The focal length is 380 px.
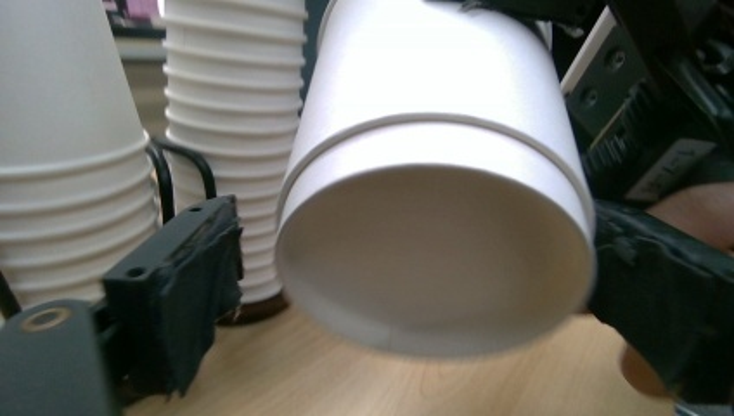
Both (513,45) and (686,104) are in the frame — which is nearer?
(513,45)

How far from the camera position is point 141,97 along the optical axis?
1.50 metres

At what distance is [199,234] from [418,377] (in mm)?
213

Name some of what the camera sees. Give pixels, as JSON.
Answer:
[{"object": "cup", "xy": [433, 186]}]

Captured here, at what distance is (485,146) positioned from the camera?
0.06m

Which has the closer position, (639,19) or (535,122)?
(535,122)

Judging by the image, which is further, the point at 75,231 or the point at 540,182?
the point at 75,231

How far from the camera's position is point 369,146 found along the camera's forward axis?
0.214 feet

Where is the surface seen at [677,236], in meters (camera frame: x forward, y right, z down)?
(0.074, 0.063, 0.006)

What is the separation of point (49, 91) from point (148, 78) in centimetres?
160.5

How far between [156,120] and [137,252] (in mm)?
1757

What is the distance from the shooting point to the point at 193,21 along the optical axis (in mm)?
198

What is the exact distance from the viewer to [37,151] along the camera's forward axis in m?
0.15

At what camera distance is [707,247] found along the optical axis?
71mm

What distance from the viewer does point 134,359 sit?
0.07 meters

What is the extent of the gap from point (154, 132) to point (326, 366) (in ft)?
5.38

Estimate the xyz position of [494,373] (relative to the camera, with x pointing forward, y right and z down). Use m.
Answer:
(0.258, 0.089, 0.115)

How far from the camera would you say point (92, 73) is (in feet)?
0.53
